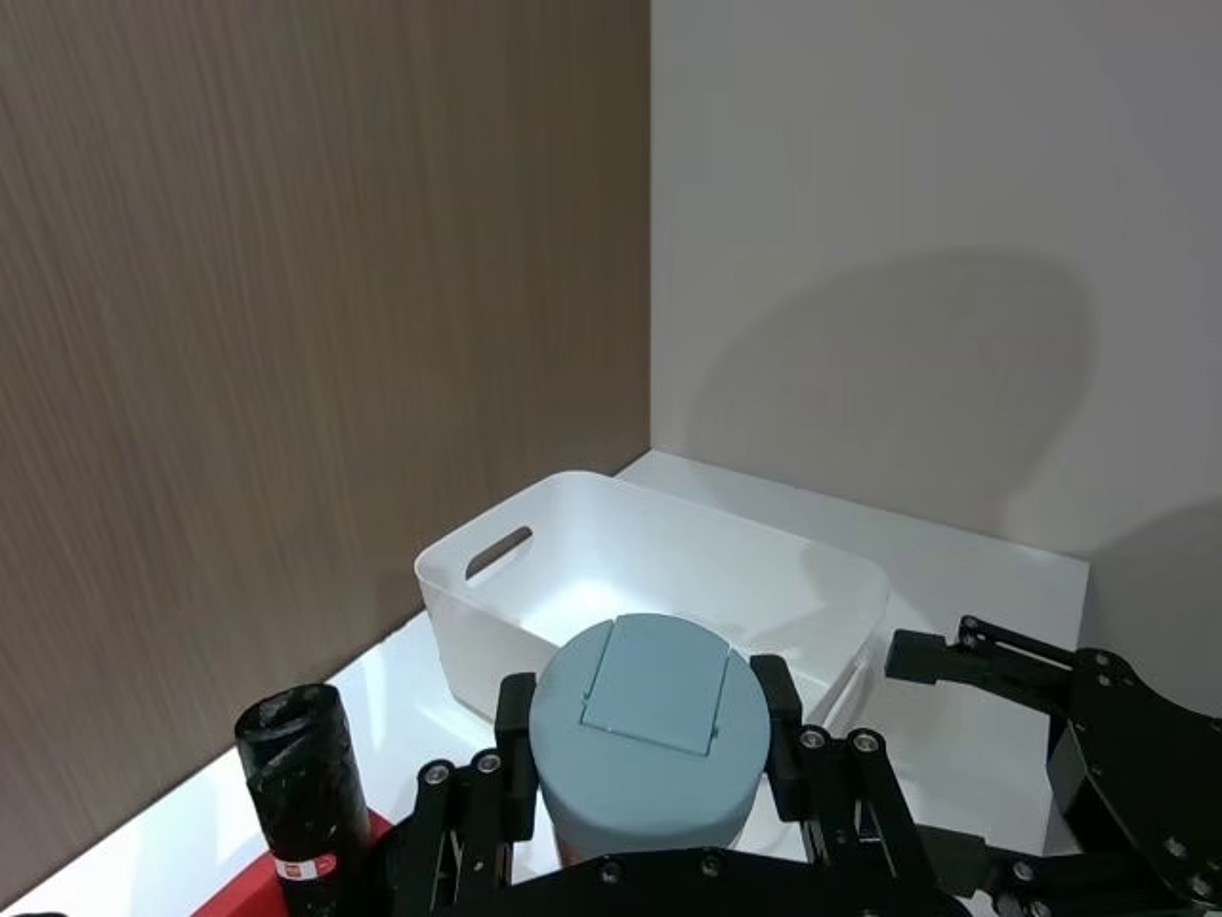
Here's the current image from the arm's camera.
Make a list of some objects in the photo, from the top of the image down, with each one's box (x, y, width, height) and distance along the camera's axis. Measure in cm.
- white plastic bin: [416, 472, 474, 256], 67.6 cm
- black cylinder: [235, 684, 135, 233], 33.1 cm

